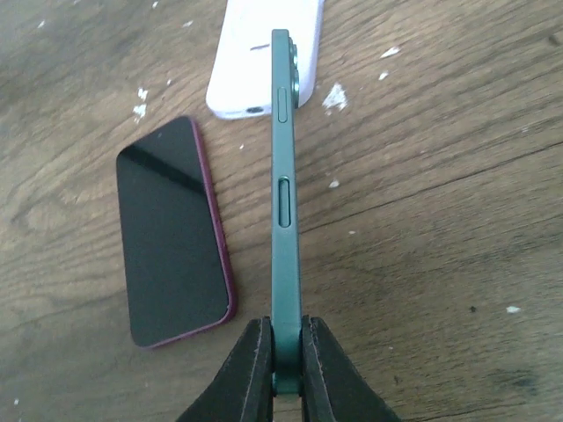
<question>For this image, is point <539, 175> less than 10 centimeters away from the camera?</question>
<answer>no</answer>
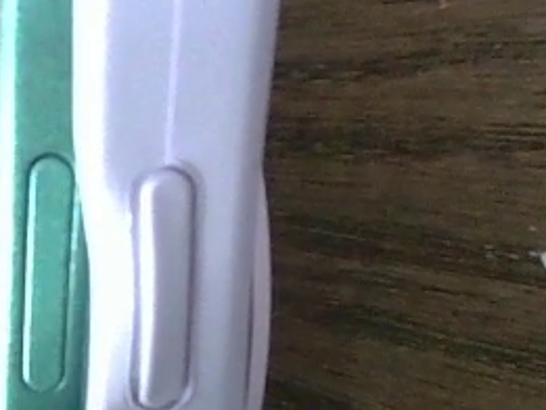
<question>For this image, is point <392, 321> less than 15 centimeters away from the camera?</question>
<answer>yes</answer>
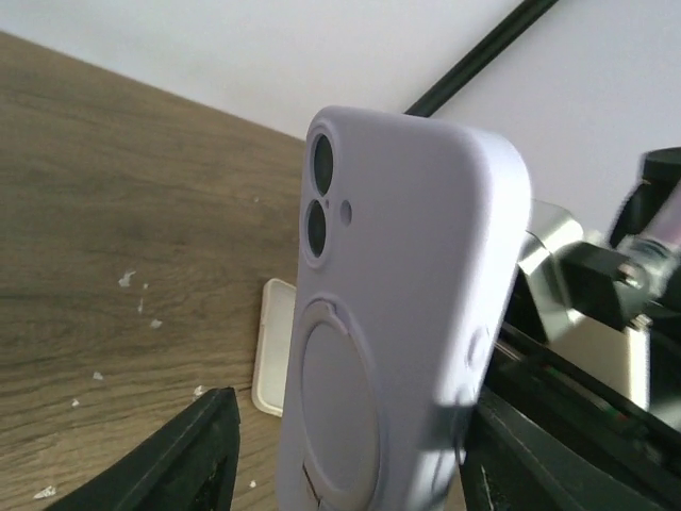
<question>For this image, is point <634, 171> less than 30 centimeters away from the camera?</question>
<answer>no</answer>
